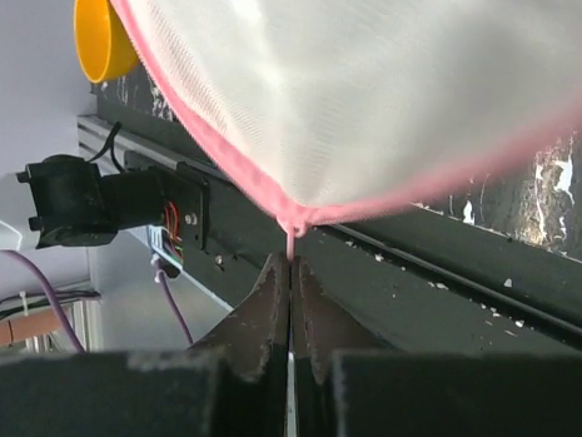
Quick one: depth of the spot at pixel <140, 23> (inches)? Number only. -> 5.2
Which of the two, the spot at pixel <30, 372> or the spot at pixel <234, 321>, is further from the camera? -> spot at pixel <234, 321>
What distance is the spot at pixel <269, 173> from the camera at (inches)? Number only. -> 5.3
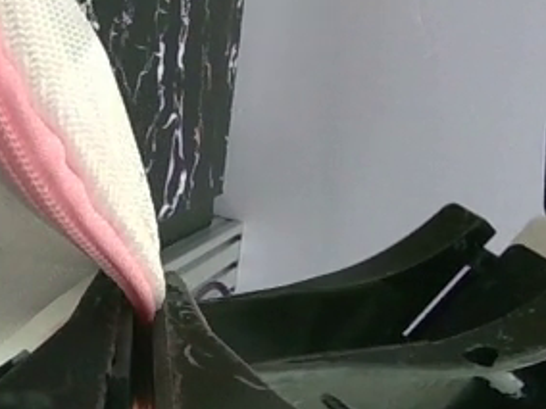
Quick one: depth of the spot at pixel <189, 319> (inches)? Number only. -> 4.3
Which of the two, the spot at pixel <491, 336> or the spot at pixel <496, 166>, is further from the camera? -> spot at pixel <496, 166>
What distance is the spot at pixel <502, 256> from the camera at (inches)? Number only. -> 10.8
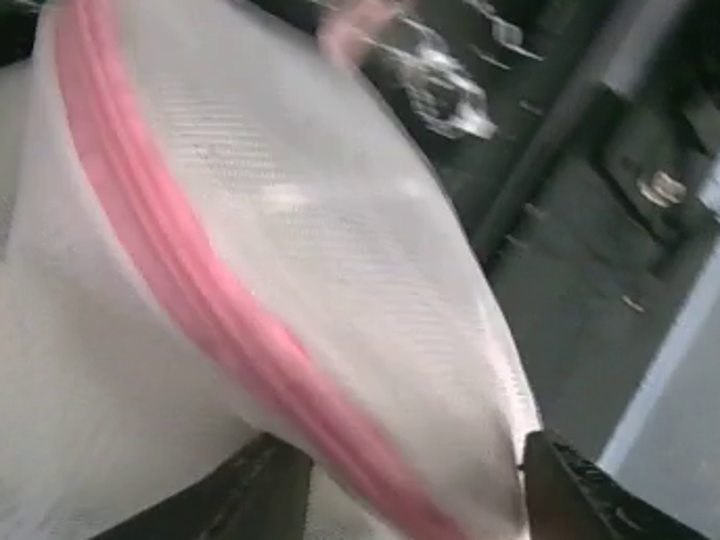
Quick one: depth of the spot at pixel <465, 137> (inches)? Number only. -> 12.7
Which of the two, the spot at pixel <511, 216> or the spot at pixel <32, 471>, is further from the camera? -> spot at pixel <511, 216>
What distance is the spot at pixel <271, 306> from the camera at (inches)? Number only. -> 5.2
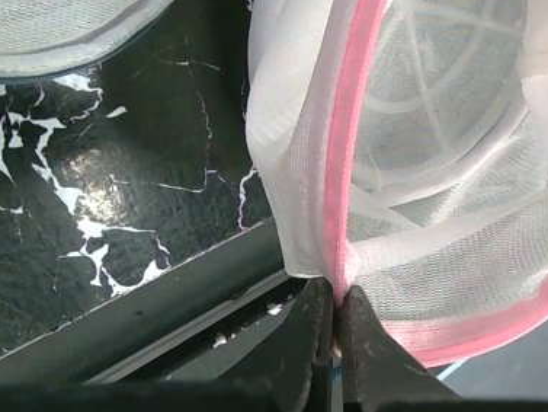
Quick one: depth of the spot at pixel <103, 48> (inches)? Number only. -> 6.7
Which of the two, the spot at pixel <61, 40> or the spot at pixel <468, 233>, is further from the camera? -> spot at pixel <468, 233>
What distance is the spot at pixel <128, 229> from the camera at (inches)? Number only. -> 8.1
